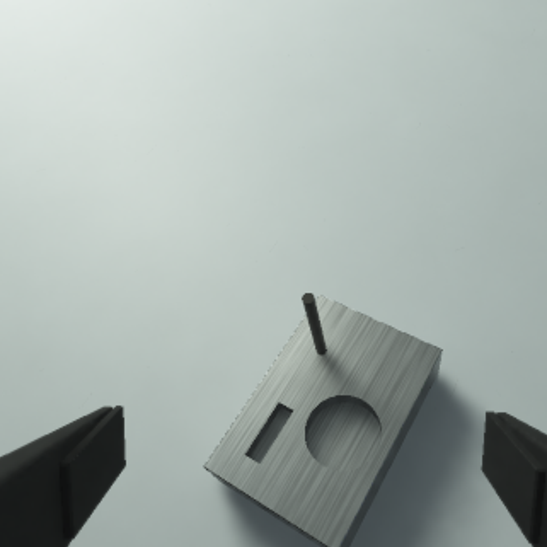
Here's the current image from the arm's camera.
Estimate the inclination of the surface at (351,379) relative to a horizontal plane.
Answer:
0°
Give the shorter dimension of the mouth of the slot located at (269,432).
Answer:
1cm
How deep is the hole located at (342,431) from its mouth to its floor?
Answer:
1cm
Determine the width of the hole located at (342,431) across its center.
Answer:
4cm
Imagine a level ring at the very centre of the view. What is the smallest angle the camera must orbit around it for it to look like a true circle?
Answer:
37°
